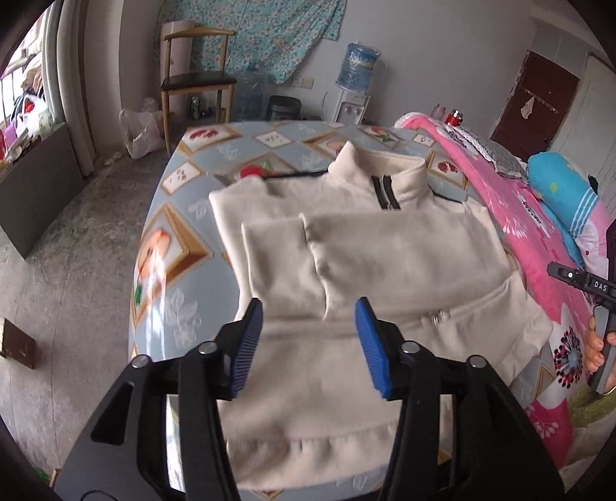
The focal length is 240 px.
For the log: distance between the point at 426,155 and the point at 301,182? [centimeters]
That's roughly 43.0 cm.
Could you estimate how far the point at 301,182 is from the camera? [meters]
I'd say 0.343 m.
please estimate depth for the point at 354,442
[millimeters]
I'd estimate 143 mm.
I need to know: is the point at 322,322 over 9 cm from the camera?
Yes
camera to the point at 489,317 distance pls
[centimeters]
About 23.1 cm from the camera.
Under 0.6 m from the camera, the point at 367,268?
Yes
